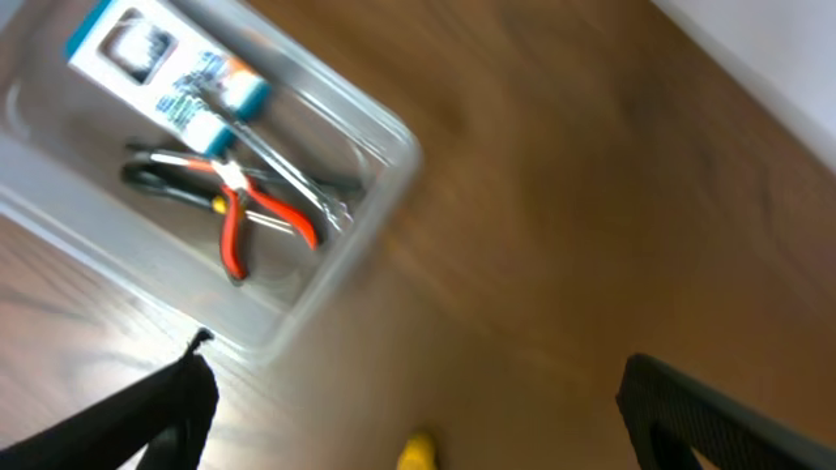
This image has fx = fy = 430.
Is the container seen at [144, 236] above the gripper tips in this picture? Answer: Yes.
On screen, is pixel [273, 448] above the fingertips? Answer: No.
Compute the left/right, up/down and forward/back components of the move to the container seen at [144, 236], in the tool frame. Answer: Left 9.0 in, down 3.1 in, forward 9.8 in.
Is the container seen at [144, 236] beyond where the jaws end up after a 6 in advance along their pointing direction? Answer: Yes.
